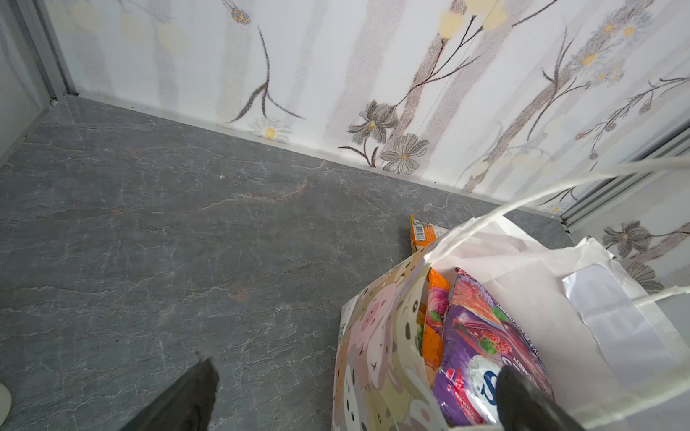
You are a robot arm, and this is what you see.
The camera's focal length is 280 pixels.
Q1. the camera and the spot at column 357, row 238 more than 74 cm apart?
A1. Nope.

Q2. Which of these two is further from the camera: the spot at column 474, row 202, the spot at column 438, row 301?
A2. The spot at column 474, row 202.

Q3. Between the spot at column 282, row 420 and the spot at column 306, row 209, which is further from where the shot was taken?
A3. The spot at column 306, row 209.

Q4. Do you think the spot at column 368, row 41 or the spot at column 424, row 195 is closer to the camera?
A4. The spot at column 368, row 41.

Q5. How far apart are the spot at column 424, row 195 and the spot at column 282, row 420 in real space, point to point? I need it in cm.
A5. 46.5 cm.

